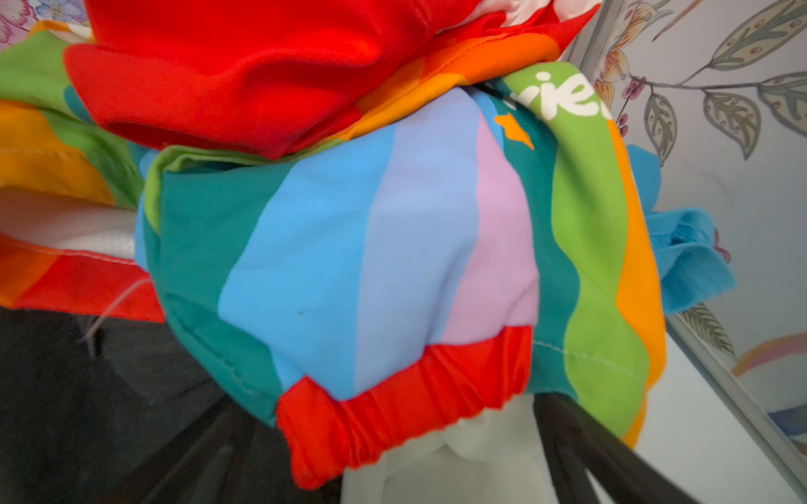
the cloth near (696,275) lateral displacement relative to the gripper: Right: 7.4 inches.
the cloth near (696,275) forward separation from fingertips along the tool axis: 3.2 inches.
